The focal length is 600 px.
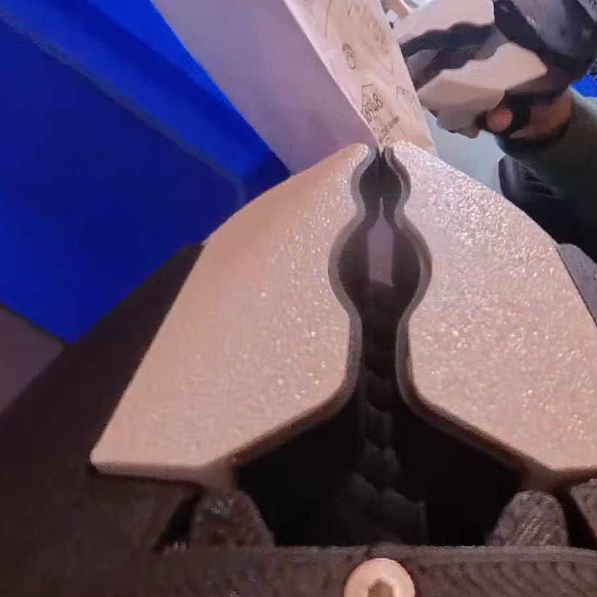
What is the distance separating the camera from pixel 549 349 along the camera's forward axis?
7.6cm

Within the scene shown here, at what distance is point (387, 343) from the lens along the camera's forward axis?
0.895 ft

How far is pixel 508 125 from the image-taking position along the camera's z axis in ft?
1.14

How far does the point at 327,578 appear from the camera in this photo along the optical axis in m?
0.06

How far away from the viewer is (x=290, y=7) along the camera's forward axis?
0.356 ft

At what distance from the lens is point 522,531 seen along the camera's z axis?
0.197 ft

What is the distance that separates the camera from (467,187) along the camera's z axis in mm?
105

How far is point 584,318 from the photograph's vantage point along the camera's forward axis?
7.9 centimetres

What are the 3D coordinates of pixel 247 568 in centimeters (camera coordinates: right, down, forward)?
(-0.3, 2.2, 5.8)

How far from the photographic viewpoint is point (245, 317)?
0.280ft
